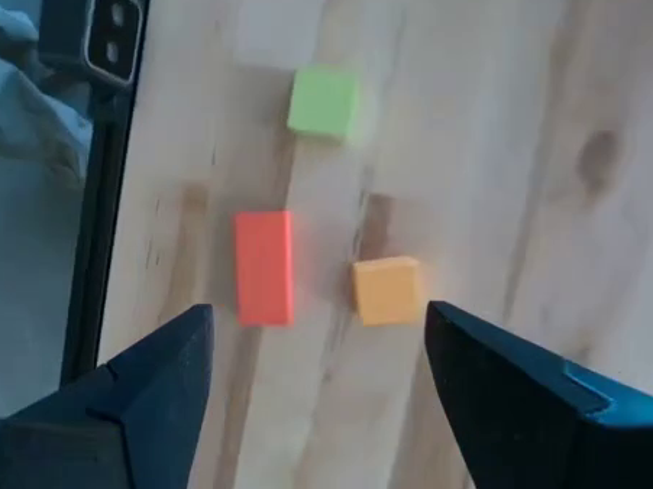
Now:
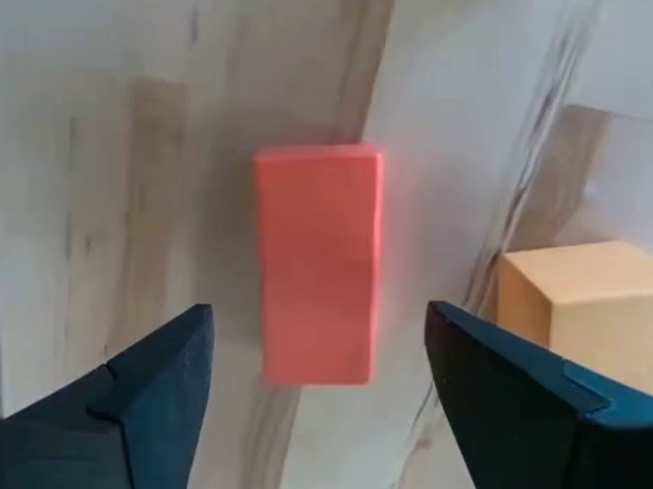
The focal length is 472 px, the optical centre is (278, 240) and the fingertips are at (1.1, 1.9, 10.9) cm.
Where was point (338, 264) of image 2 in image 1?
[272, 267]
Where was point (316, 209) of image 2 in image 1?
[261, 236]
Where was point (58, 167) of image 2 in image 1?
[148, 221]
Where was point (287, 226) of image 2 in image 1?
[249, 244]
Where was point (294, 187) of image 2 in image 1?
[252, 226]
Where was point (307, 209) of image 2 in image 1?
[257, 236]
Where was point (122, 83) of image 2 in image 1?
[180, 182]
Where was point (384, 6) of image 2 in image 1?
[290, 155]
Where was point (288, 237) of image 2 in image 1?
[249, 250]
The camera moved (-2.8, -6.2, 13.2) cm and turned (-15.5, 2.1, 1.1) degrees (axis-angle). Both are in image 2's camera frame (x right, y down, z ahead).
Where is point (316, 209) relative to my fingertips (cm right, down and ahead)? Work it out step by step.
Same point in image 1: (261, 236)
Lens distortion: small
Without the rotation = (261, 236) rotated by (15.5, -2.1, -1.1) degrees = (241, 105)
Disparity in y = 105 - 209 = -104 px
Pixels from centre = 105 - 240 = -135 px
Depth = (focal length * move down - pixels from centre * move ahead) / disparity = (472 * (-6.2) - (-135) * 13.2) / (-104) = (-2926.4 - (-1782)) / (-104) = -1144.4 / (-104) = 11.0 cm
Right of the camera = (x - centre x) * depth / focal length = (316 - 278) * 11.0 / 472 = 0.9 cm
Down from the camera = (y - centre y) * depth / focal length = (209 - 240) * 11.0 / 472 = -0.7 cm
Offset = (right, down, depth) - fingertips = (0.9, -0.7, 11.0) - (1.1, 1.9, 10.9) = (-0.2, -2.6, 0.1) cm
Between the fingers? no
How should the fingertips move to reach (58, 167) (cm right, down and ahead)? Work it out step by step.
Same point in image 1: (148, 221)
Lens distortion: small
Without the rotation = (148, 221) rotated by (15.5, -2.1, -1.1) degrees = (121, 90)
Disparity in y = 90 - 167 = -77 px
Pixels from centre = 90 - 240 = -150 px
Depth = (focal length * move down - pixels from centre * move ahead) / disparity = (472 * (-6.2) - (-150) * 13.2) / (-77) = (-2926.4 - (-1980)) / (-77) = -946.4 / (-77) = 12.3 cm
Right of the camera = (x - centre x) * depth / focal length = (58 - 278) * 12.3 / 472 = -5.7 cm
Down from the camera = (y - centre y) * depth / focal length = (167 - 240) * 12.3 / 472 = -1.9 cm
Offset = (right, down, depth) - fingertips = (-5.7, -1.9, 12.3) - (1.1, 1.9, 10.9) = (-6.8, -3.8, 1.4) cm
Between the fingers? no
